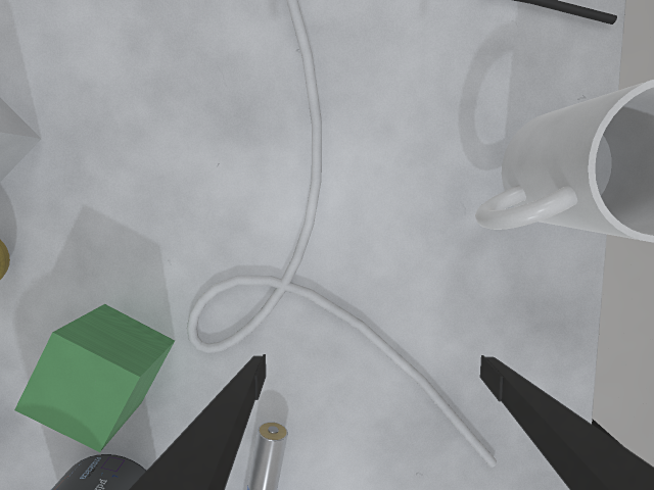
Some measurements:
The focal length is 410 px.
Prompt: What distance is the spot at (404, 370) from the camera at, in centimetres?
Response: Maybe 27.7 centimeters.

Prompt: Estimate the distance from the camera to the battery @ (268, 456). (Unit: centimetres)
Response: Maybe 27.0 centimeters.

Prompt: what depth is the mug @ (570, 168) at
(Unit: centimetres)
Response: Its depth is about 18.8 centimeters.

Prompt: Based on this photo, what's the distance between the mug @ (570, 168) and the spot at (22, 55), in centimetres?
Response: Roughly 31.9 centimeters.

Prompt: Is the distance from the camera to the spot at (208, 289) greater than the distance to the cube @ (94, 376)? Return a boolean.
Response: true

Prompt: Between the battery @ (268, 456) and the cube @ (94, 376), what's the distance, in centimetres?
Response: Looks like 12.1 centimeters.

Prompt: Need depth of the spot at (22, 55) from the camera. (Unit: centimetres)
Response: The camera is 25.2 centimeters from the spot at (22, 55).

